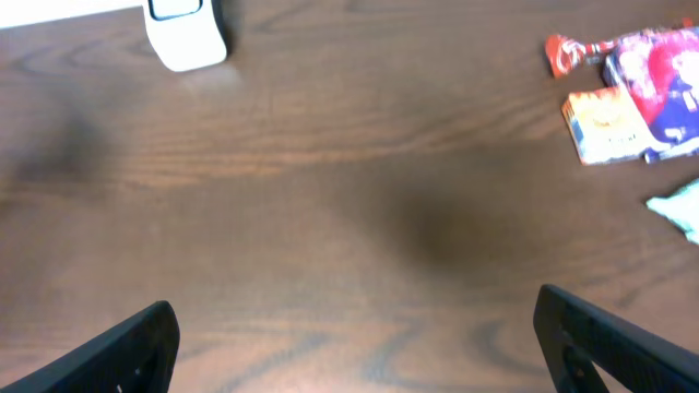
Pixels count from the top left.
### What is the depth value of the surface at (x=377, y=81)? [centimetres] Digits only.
44.4

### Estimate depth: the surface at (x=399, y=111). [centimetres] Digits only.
42.0

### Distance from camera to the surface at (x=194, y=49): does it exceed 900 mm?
Nope

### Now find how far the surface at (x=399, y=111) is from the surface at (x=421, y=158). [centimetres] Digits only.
6.9

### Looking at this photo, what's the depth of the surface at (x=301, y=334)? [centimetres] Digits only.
32.7

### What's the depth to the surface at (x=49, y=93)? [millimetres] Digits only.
512

